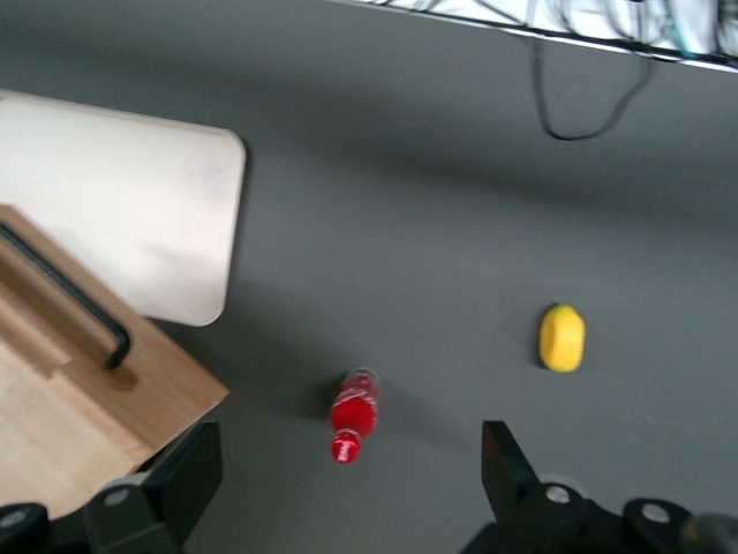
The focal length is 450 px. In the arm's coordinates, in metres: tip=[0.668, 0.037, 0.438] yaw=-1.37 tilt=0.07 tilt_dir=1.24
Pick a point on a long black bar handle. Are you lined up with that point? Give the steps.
Long black bar handle: at (24, 248)
Going straight down, the gripper lands at: (390, 285)
Offset right in the picture: about -0.300 m
Offset up in the picture: about 0.063 m
Picture right, in the arm's axes = (cos(yaw), sin(yaw)) = (cos(-1.37), sin(-1.37)) = (0.199, -0.980)
Picture up, in the arm's axes = (-sin(yaw), cos(yaw)) = (0.980, 0.199)
Move = offset right * picture right + offset up * picture up = -0.300 * (0.199, -0.980) + 0.063 * (0.980, 0.199) = (0.002, 0.307) m
Goal = tip + move = (0.668, 0.037) + (0.002, 0.307) = (0.670, 0.344) m
Length of the move = sqrt(0.002^2 + 0.307^2) = 0.307 m
Lined up (within 0.02 m)? 0.307 >= 0.02, so no
